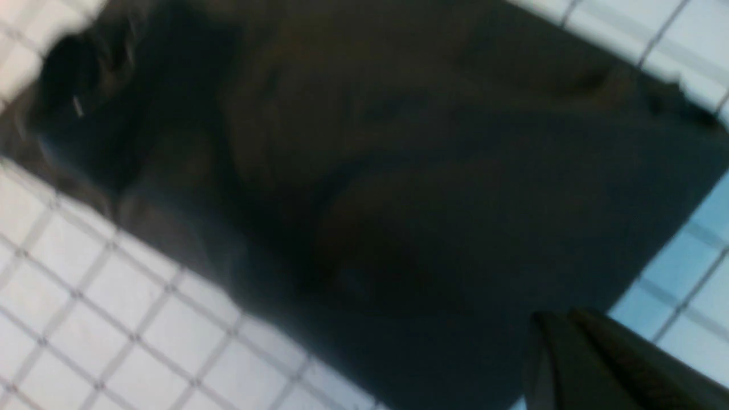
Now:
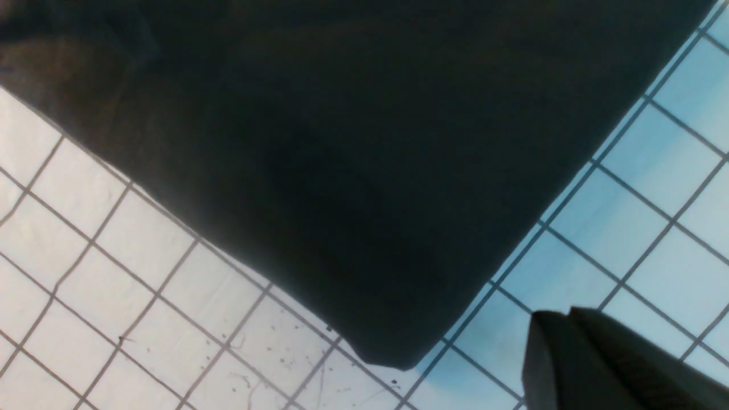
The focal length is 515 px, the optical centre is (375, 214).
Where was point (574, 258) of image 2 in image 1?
hidden
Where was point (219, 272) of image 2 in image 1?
[252, 365]
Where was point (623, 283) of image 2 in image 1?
hidden
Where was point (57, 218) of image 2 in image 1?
[104, 318]
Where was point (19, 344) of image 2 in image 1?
out of view
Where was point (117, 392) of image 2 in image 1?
out of view
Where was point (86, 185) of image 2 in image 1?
[130, 287]
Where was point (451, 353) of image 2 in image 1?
out of view
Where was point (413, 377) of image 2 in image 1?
out of view
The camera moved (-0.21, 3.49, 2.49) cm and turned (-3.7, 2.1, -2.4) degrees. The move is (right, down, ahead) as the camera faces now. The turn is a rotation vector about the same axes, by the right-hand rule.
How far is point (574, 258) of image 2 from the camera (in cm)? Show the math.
Match in image 1: hidden, so can't triangulate
Estimated depth: about 25.8 cm
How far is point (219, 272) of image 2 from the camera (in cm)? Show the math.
Match in image 1: (252, 365)
Lens distortion: small
Without the rotation = (252, 365) rotated by (3.7, -2.1, 2.4) degrees = (229, 325)
Disparity in y = 325 - 272 = 53 px
Pixels from centre = 325 - 214 = 111 px
Depth = (focal length * move down - pixels from centre * move ahead) / disparity = (515 * 3.49 - 111 * 2.49) / 53 = (1797.35 - 276.39) / 53 = 1520.96 / 53 = 28.7 cm
